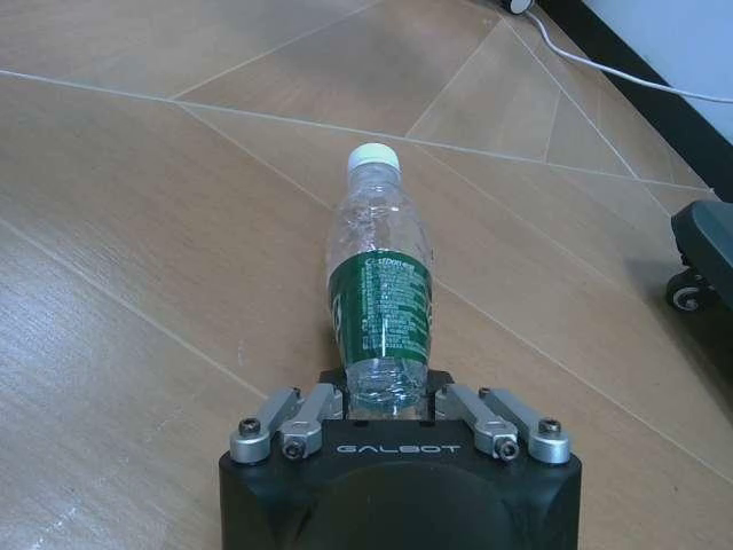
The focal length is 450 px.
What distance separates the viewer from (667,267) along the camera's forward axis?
1.580 feet

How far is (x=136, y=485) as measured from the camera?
0.172 meters

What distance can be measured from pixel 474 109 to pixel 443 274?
279mm

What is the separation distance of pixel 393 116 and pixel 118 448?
355mm

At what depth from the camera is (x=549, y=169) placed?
50.1cm

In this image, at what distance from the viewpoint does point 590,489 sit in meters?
0.264

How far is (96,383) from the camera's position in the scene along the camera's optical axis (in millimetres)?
187

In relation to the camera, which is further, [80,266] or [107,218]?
[107,218]

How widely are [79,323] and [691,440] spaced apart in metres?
0.405

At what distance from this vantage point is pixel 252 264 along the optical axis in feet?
0.838

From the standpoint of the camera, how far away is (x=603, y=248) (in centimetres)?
44.5

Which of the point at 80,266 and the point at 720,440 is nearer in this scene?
the point at 80,266

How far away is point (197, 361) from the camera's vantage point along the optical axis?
21.0cm

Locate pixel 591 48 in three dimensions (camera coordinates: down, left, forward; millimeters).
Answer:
(-464, -468, 887)

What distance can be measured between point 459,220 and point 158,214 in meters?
0.228

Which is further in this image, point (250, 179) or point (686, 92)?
point (686, 92)

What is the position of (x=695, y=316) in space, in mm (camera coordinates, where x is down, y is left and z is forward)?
(37, -337, 442)

